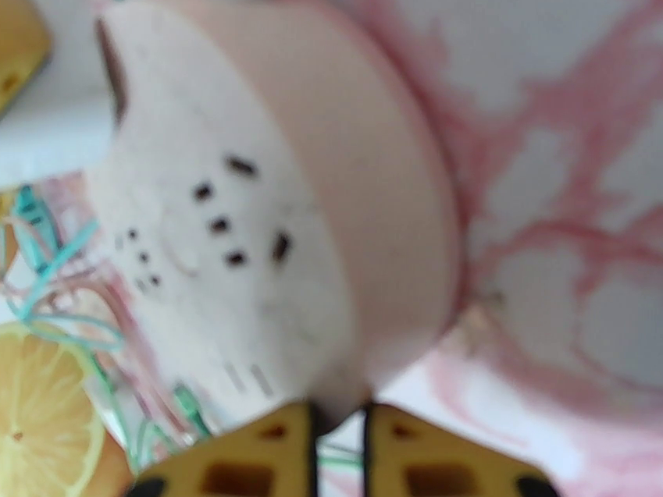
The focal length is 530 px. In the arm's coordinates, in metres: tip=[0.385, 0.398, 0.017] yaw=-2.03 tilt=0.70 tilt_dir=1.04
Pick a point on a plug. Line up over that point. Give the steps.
Plug: at (30, 140)
Where the gripper would land: (428, 362)
Gap right in the picture ≈ -0.052 m
Gap up in the picture ≈ 0.055 m
Picture right, in the arm's axes = (cos(yaw), sin(yaw)) = (cos(-2.03), sin(-2.03)) = (-0.443, -0.896)
Picture up, in the arm's axes = (-sin(yaw), cos(yaw)) = (0.896, -0.443)
Move = gap right × picture right + gap up × picture up = -0.052 × (-0.443, -0.896) + 0.055 × (0.896, -0.443) = (0.072, 0.022) m
Target = tip + move = (0.385, 0.398) + (0.072, 0.022) = (0.457, 0.420) m
Distance to move = √(0.072² + 0.022²) = 0.075 m
Lined up already (within 0.02 m)? 0.075 ≥ 0.02, so no
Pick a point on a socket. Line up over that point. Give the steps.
Socket: at (280, 187)
Where the gripper would land: (428, 362)
Gap right in the picture ≈ -0.011 m
Gap up in the picture ≈ 0.049 m
Picture right, in the arm's axes = (cos(yaw), sin(yaw)) = (cos(-2.03), sin(-2.03)) = (-0.443, -0.896)
Picture up, in the arm's axes = (-sin(yaw), cos(yaw)) = (0.896, -0.443)
Move = gap right × picture right + gap up × picture up = -0.011 × (-0.443, -0.896) + 0.049 × (0.896, -0.443) = (0.049, -0.012) m
Target = tip + move = (0.385, 0.398) + (0.049, -0.012) = (0.434, 0.386) m
Distance to move = √(0.049² + (-0.012)²) = 0.050 m
Lined up already (within 0.02 m)? 0.050 ≥ 0.02, so no
